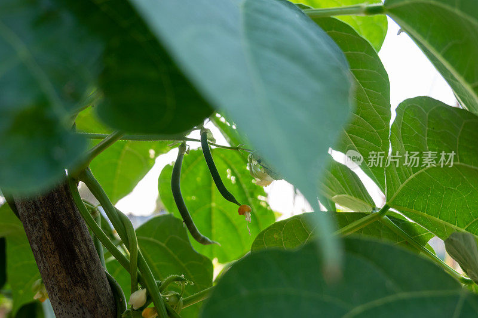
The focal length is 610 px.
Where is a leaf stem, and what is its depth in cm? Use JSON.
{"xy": [159, 139], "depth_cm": 31.7}
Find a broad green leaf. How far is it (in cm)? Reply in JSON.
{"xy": [308, 231], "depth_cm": 36.3}
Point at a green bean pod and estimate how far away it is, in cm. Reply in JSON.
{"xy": [180, 199], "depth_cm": 37.5}
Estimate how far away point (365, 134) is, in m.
0.343
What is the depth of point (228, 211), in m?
0.494
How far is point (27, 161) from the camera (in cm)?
21.7
